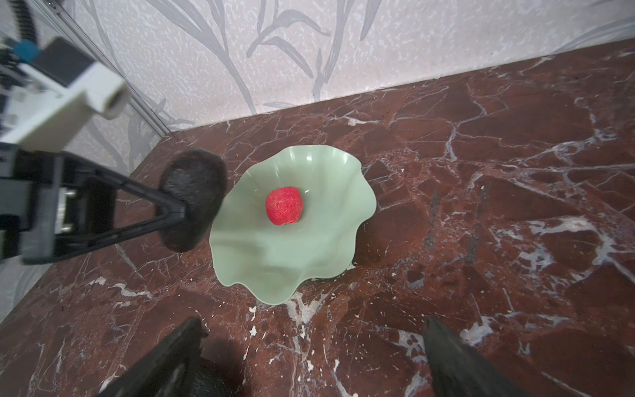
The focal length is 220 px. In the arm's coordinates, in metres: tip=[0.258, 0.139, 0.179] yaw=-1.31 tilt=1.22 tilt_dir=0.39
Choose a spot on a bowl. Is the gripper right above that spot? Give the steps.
Bowl: at (265, 257)
Where the gripper would land: (368, 375)
Gap right in the picture ~ -0.123 m
Gap up in the picture ~ 0.135 m
Picture right, in the arm's axes = (cos(yaw), sin(yaw)) = (cos(-1.31), sin(-1.31)) = (0.258, -0.966)
Picture up, in the arm's axes = (-sin(yaw), cos(yaw)) = (0.966, 0.258)
Move = gap right * picture right + gap up * picture up = -0.123 * (0.258, -0.966) + 0.135 * (0.966, 0.258) = (0.099, 0.154) m
New position = tip + move = (0.258, 0.139) + (0.099, 0.154) = (0.357, 0.293) m
Length of the move = sqrt(0.099**2 + 0.154**2) = 0.183 m
Lined up (within 0.02 m)? 0.183 >= 0.02, so no
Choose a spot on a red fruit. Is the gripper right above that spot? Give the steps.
Red fruit: at (283, 203)
Where the gripper would land: (368, 375)
Gap right in the picture ~ -0.079 m
Gap up in the picture ~ 0.185 m
Picture right, in the arm's axes = (cos(yaw), sin(yaw)) = (cos(-1.31), sin(-1.31)) = (0.258, -0.966)
Picture up, in the arm's axes = (-sin(yaw), cos(yaw)) = (0.966, 0.258)
Move = gap right * picture right + gap up * picture up = -0.079 * (0.258, -0.966) + 0.185 * (0.966, 0.258) = (0.158, 0.124) m
New position = tip + move = (0.258, 0.139) + (0.158, 0.124) = (0.416, 0.263) m
Length of the move = sqrt(0.158**2 + 0.124**2) = 0.201 m
Lined up (within 0.02 m)? 0.201 >= 0.02, so no
